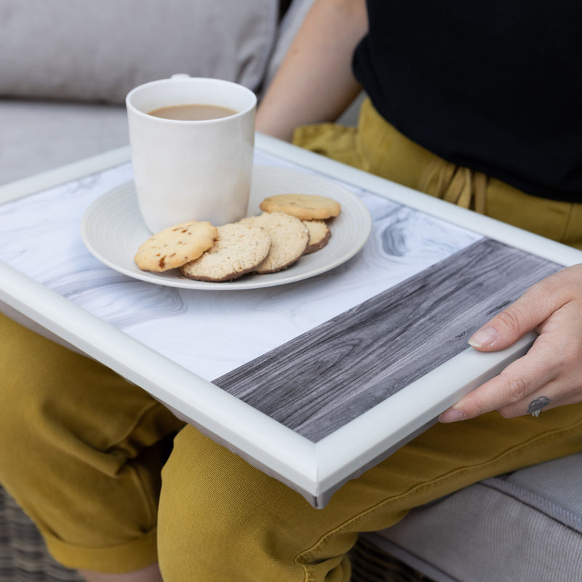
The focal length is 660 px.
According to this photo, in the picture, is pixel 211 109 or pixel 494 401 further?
pixel 211 109

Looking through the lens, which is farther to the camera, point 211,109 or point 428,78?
point 428,78

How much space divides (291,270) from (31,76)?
97 centimetres

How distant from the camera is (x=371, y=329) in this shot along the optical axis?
478 mm

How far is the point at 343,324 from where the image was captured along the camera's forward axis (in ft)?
1.59

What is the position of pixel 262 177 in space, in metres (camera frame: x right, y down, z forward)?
(-0.03, -0.12, 0.69)

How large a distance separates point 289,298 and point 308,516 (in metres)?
0.19

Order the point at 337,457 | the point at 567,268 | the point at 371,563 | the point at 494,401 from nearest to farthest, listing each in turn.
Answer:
the point at 337,457 → the point at 494,401 → the point at 567,268 → the point at 371,563

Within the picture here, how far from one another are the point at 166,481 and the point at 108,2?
958 mm

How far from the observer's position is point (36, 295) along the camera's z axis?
0.50 m

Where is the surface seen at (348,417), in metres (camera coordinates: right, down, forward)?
(0.03, 0.08, 0.39)

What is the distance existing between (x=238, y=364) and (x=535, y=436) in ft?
1.13

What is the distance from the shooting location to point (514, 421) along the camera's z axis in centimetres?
62

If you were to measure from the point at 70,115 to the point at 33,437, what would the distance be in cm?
82

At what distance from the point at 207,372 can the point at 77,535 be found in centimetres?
40

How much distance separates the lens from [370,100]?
33.6 inches

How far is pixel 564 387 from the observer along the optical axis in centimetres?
51

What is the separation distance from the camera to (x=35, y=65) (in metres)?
1.25

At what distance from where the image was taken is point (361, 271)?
56cm

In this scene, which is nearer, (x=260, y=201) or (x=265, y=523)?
(x=265, y=523)

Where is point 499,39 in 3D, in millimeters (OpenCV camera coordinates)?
(214, -258, 679)

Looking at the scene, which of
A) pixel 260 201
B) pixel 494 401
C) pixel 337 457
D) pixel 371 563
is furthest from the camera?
pixel 371 563

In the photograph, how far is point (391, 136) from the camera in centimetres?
82
